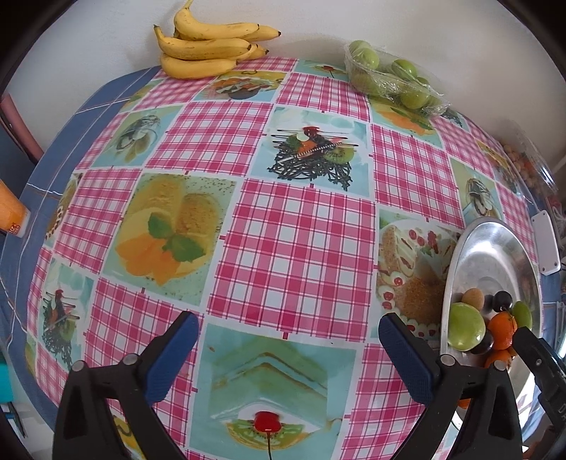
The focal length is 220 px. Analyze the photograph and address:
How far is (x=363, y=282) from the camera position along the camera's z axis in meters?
0.166

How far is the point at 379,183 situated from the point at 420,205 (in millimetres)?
51

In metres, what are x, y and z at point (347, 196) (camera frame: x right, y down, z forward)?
(0.056, -0.049, 0.191)

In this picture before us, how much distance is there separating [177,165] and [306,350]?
0.214 m

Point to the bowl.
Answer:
(495, 248)

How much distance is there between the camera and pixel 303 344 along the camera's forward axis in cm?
14.8

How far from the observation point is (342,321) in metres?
0.155

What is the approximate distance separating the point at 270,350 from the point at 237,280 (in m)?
0.058

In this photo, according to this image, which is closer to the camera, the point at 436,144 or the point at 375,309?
the point at 375,309

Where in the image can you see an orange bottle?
(11, 212)

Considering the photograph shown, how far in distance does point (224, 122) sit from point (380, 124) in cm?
19.8

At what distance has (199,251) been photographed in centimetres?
16.8

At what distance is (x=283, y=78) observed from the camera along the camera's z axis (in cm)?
26.6

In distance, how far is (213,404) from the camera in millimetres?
126

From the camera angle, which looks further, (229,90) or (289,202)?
(229,90)

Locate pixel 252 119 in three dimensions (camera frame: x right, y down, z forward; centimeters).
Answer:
(-4.1, -15.3, 22.2)

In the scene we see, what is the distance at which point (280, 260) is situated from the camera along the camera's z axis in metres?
0.169

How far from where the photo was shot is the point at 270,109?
22.9cm
